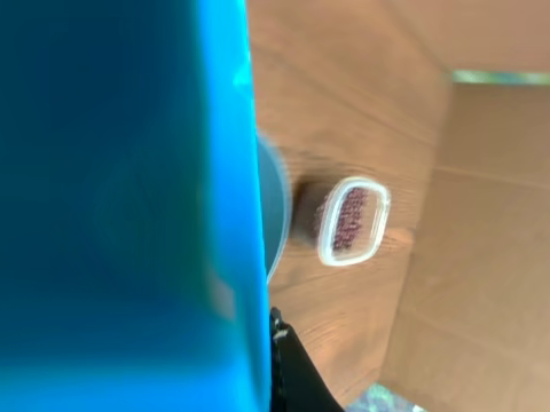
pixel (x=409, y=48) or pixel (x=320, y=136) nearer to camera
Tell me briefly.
Closer: pixel (x=320, y=136)
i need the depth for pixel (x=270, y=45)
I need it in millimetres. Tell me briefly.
Depth: 406 mm.
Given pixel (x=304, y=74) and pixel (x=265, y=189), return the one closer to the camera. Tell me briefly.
Pixel (x=265, y=189) sits closer.
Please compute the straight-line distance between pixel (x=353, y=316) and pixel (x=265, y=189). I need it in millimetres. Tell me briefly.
I get 546 mm.
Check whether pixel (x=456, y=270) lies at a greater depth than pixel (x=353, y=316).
Yes
